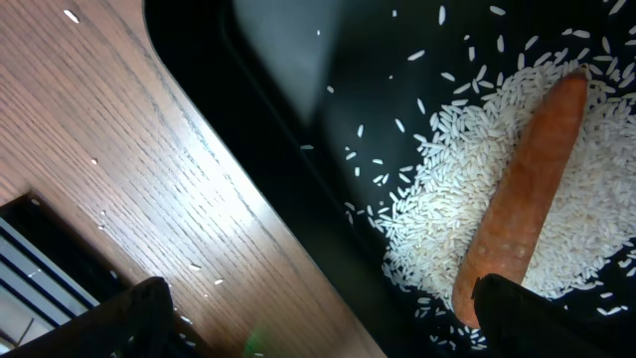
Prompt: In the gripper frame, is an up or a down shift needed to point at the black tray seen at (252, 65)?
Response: Move up.

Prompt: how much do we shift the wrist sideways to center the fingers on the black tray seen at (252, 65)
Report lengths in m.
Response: My estimate is 0.030 m left.

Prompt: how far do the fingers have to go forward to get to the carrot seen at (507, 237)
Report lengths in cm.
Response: Roughly 4.7 cm.

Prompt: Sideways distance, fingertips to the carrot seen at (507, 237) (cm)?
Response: About 8.4 cm right.

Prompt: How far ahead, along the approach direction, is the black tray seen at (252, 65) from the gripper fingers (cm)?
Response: Roughly 8.3 cm ahead of the tips.

